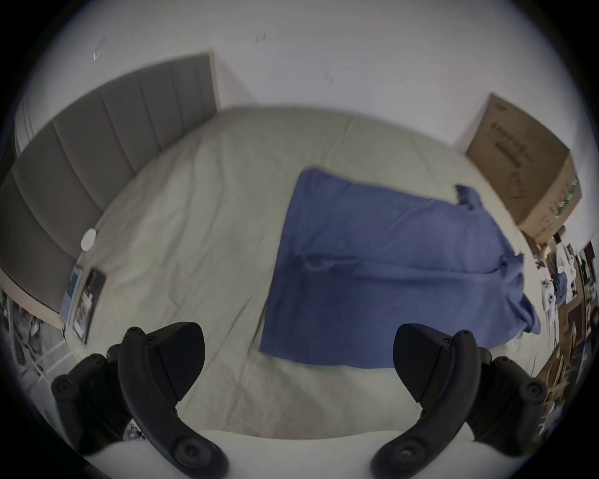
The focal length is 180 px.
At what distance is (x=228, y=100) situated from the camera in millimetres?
541

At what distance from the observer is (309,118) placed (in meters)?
0.330

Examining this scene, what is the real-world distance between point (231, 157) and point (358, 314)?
36.7cm

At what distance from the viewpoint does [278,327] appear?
187 millimetres

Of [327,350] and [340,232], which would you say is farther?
[340,232]

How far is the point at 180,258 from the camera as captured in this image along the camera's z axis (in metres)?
0.268

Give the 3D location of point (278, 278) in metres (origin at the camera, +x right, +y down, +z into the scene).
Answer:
(-0.026, 0.046, 0.213)

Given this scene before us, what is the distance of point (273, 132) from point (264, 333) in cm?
37.3

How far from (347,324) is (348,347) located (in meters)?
0.027

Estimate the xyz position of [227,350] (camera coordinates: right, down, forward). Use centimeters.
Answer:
(-9.4, 14.4, 18.9)

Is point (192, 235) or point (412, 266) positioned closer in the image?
point (412, 266)

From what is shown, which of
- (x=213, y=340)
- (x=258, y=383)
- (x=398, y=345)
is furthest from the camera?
(x=213, y=340)

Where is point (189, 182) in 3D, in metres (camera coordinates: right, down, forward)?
(-0.256, -0.134, 0.347)

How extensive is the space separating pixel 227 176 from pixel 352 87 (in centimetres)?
41.3

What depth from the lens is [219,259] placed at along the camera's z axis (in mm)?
245

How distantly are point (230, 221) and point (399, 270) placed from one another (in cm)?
24.8

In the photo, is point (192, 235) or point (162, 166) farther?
point (162, 166)

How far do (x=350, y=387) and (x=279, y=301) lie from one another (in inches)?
5.27

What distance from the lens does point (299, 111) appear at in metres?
0.351

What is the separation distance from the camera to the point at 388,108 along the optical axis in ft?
1.083

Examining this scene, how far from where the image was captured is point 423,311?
6.34 inches

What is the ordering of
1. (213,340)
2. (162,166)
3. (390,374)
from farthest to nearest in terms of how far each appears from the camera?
1. (162,166)
2. (213,340)
3. (390,374)

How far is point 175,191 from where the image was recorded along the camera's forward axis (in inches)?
13.91
